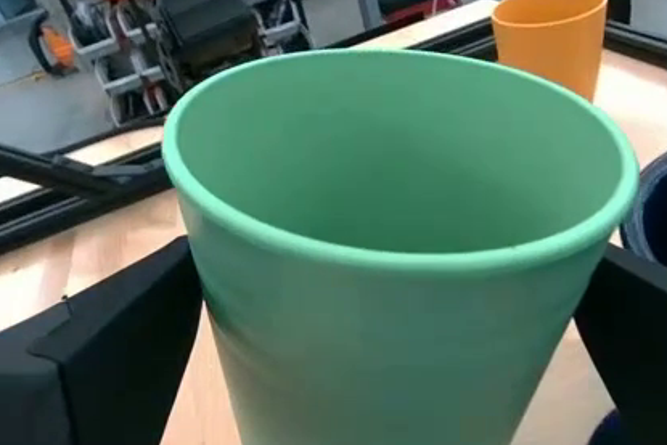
remaining stroke from fingertips to the green cup located at column 407, row 182: 39mm
pre-approach TCP alignment for the green cup located at column 407, row 182: 10mm to the right; 1mm up
forward end effector travel left to the orange cup located at column 529, row 12: 325mm
planar fingertip move to the orange cup located at column 529, row 12: 142mm to the right; 28mm up
